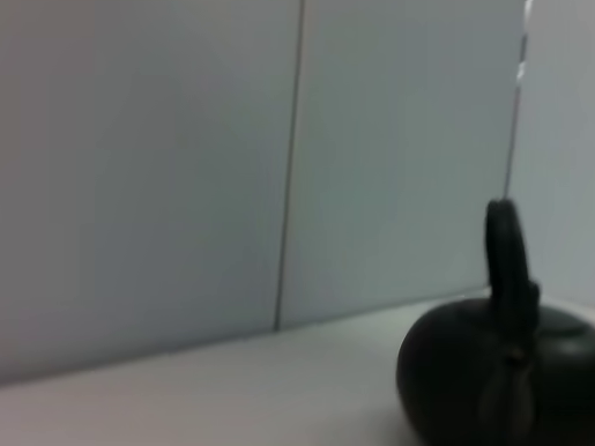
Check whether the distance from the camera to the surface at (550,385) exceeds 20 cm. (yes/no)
Yes

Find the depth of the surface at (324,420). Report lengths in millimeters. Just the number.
464

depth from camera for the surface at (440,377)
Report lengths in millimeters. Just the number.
389

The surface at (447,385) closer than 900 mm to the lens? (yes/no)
Yes

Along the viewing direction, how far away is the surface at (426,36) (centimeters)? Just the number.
74.2

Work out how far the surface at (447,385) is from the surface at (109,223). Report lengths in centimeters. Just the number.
26.9

